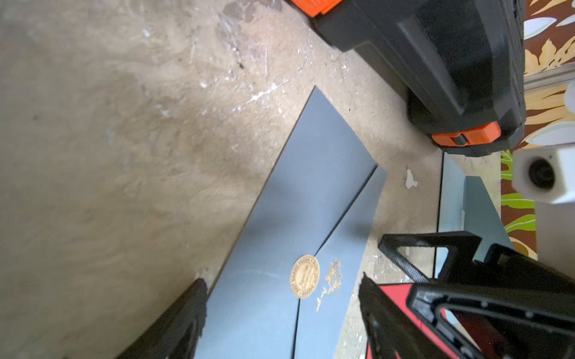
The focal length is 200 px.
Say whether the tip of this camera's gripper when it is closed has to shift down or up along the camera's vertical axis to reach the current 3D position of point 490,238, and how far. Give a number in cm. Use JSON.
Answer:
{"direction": "down", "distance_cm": 3.8}

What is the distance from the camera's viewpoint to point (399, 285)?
20.8 cm

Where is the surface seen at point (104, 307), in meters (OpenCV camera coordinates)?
(-0.070, 0.047, 0.077)

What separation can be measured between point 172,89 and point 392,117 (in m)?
0.202

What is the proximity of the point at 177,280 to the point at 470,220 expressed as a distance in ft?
1.398

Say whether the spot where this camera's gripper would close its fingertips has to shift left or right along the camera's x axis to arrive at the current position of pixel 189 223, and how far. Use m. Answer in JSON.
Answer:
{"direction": "left", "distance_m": 0.045}

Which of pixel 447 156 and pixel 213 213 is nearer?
pixel 213 213

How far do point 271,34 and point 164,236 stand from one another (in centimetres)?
12.1

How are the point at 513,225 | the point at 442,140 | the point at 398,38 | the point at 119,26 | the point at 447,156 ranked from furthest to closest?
the point at 513,225, the point at 447,156, the point at 442,140, the point at 398,38, the point at 119,26

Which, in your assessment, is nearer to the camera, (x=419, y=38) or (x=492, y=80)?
(x=419, y=38)

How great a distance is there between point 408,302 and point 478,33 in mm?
197

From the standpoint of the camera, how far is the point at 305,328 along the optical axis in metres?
0.133

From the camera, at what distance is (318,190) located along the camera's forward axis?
143 millimetres

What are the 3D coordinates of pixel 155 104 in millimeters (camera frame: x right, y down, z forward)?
(-57, -30, 88)

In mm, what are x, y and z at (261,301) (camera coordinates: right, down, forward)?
(-14, 67, 115)

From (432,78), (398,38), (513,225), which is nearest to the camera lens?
(398,38)

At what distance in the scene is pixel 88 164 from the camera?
0.076 m

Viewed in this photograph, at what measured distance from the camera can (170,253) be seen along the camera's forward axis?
90 mm

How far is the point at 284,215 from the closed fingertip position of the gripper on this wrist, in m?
0.041

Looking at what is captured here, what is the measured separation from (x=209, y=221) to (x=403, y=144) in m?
0.214

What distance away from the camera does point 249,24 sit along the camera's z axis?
0.379 feet

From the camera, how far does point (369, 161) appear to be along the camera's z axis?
180 mm

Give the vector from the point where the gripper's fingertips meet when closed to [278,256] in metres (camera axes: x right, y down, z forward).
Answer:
(-0.004, -0.005, 0.027)

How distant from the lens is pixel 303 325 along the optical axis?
13.2cm

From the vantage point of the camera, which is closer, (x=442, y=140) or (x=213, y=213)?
(x=213, y=213)

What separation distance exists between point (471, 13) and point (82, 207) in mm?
255

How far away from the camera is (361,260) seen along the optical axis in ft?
0.561
